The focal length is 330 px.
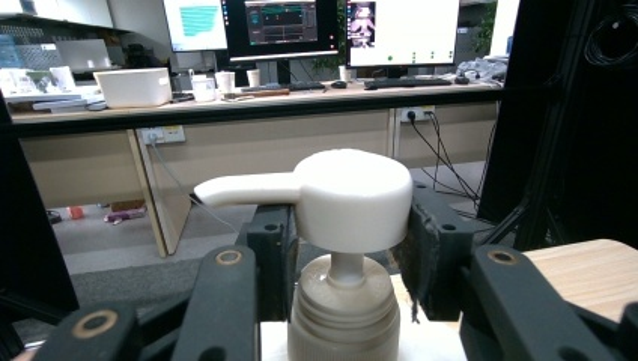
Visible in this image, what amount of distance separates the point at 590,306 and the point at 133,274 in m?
1.593

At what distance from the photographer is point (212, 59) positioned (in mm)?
3742

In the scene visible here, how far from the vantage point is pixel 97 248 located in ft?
5.400

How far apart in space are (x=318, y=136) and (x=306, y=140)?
0.061 metres

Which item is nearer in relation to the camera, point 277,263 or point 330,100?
point 277,263

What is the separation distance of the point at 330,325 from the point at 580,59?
4.453ft

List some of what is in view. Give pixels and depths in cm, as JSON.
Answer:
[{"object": "bottle", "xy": [342, 301], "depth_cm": 9.4}]

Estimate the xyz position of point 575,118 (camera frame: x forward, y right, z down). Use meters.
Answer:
(1.144, 0.907, -0.222)

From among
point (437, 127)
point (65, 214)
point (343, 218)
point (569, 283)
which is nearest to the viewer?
point (343, 218)

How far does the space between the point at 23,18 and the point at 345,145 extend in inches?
165.04

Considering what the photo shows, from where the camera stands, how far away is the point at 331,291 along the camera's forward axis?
3.82 inches

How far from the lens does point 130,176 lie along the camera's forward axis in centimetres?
139.4

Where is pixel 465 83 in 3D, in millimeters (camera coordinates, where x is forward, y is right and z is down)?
(1607, 725, -481)

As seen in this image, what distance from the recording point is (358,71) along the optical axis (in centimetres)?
178.9

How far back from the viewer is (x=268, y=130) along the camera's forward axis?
1466mm

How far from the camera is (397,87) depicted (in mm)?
1574

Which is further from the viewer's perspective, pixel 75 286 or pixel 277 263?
pixel 75 286

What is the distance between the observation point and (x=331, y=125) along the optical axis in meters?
1.526
